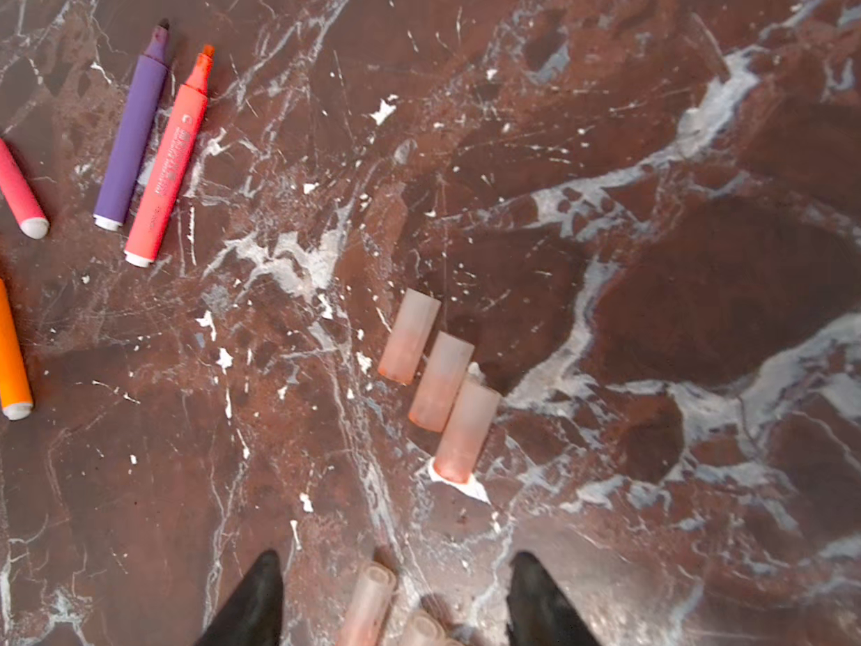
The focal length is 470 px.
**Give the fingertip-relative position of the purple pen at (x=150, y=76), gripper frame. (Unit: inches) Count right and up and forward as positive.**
[-5, 3, 10]

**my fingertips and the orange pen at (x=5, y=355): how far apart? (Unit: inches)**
13

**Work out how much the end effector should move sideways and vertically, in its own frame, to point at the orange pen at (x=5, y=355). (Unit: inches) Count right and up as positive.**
[-10, -3]

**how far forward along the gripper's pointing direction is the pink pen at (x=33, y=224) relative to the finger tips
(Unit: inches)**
10

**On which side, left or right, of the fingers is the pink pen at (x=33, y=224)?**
left

